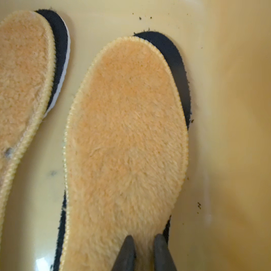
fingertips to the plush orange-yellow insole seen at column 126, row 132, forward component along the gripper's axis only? About 3.1 cm along the axis.
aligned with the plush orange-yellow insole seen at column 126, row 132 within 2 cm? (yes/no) No
